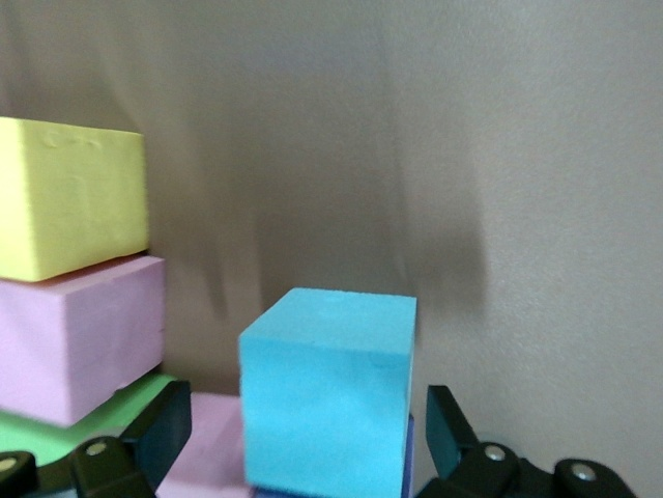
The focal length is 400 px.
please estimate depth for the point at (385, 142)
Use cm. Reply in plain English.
The distance between the lens and the point at (385, 142) is 17.0 cm.
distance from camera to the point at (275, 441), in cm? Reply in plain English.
The distance from the camera to the point at (275, 441) is 14.2 cm.
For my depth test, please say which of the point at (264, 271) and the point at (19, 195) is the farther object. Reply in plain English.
Of the pair the point at (264, 271) and the point at (19, 195), the one farther out is the point at (264, 271).
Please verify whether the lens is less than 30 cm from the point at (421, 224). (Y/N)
Y.
